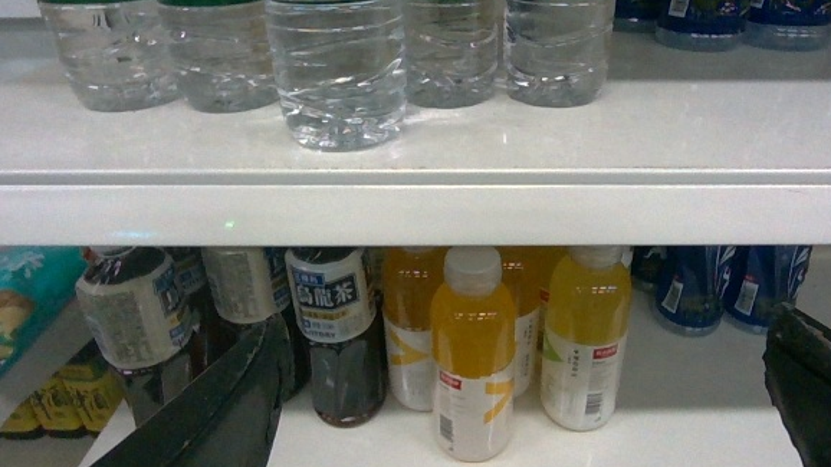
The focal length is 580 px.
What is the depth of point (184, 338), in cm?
44.3
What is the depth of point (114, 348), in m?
0.411
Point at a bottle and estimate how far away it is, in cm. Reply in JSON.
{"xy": [470, 308], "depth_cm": 40.2}
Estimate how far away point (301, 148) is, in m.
0.294
